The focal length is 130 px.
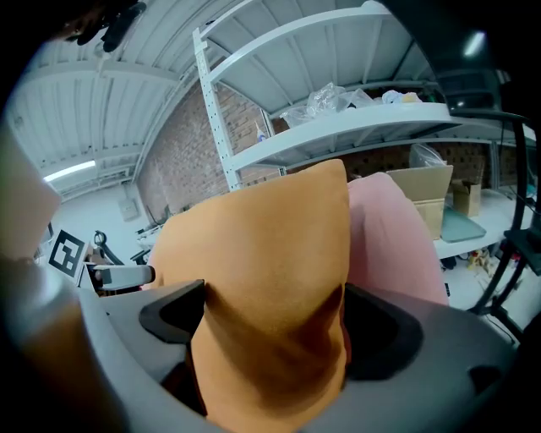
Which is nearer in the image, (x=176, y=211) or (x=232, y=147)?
(x=232, y=147)

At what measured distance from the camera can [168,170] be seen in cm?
170.8

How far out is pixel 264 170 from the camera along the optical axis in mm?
1079

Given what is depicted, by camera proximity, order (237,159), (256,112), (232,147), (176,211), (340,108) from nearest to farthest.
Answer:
(340,108) < (237,159) < (256,112) < (232,147) < (176,211)

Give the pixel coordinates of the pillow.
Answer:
[262, 246]

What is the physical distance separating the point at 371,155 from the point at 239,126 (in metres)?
1.112

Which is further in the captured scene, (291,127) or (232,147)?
(232,147)

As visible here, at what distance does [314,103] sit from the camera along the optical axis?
11.41 inches

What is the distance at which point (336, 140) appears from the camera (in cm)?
46.2

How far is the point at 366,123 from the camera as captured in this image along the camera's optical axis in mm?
229

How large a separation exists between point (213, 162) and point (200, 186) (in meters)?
0.396

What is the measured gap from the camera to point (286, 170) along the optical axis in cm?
95.4

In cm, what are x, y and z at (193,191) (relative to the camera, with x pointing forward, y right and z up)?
(159.1, -106.7, 38.7)

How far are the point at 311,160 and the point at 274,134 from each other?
35.5 cm

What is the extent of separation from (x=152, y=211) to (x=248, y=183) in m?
3.192

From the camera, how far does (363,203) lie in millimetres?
155

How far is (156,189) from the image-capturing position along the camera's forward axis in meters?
2.127

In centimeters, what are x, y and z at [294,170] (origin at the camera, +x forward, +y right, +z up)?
(95.3, 19.0, 38.4)
